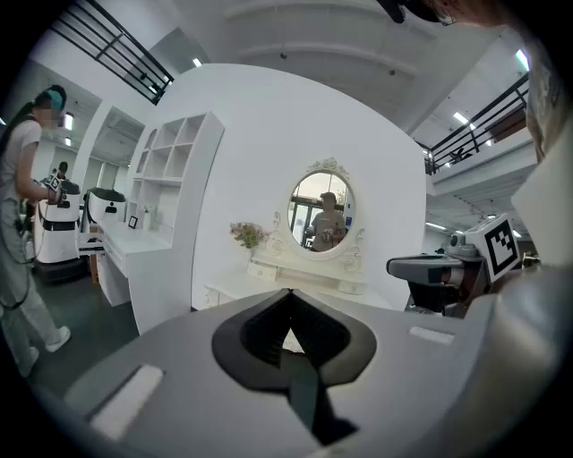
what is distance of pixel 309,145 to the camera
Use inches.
The camera is separated from pixel 309,145 by 36.4 inches.
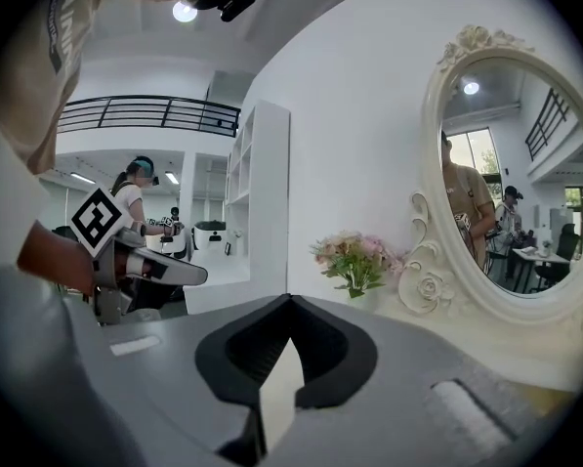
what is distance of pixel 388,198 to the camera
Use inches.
The camera is separated from pixel 388,198 by 15.3 inches.
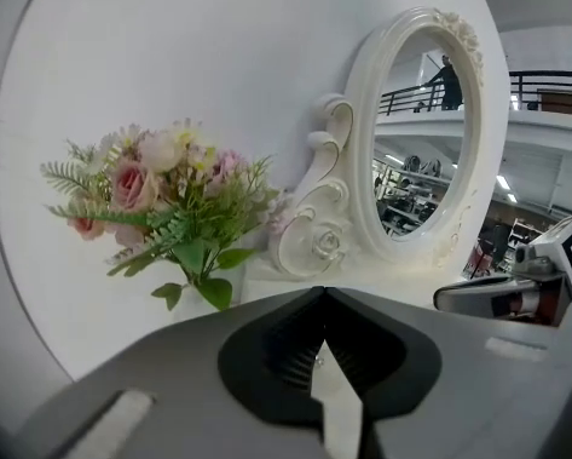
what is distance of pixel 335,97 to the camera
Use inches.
The camera is separated from pixel 335,97 by 8.6 inches.
